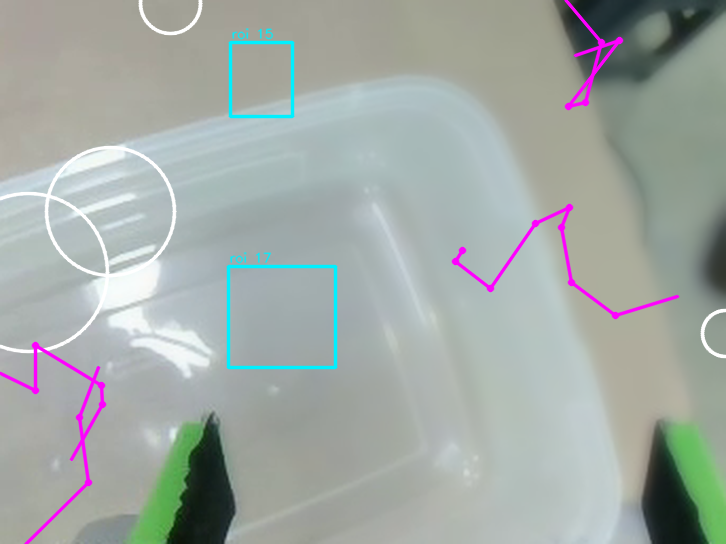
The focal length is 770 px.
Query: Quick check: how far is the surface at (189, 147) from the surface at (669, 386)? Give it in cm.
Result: 29.1
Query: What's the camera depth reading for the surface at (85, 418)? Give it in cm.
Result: 34.2
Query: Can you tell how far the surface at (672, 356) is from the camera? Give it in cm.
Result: 40.3
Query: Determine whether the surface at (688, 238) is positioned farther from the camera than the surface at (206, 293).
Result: yes
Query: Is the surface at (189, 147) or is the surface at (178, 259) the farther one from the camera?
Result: surface at (178, 259)
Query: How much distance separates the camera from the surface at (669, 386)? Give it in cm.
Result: 40.2
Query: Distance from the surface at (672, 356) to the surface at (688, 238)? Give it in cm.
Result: 112.6
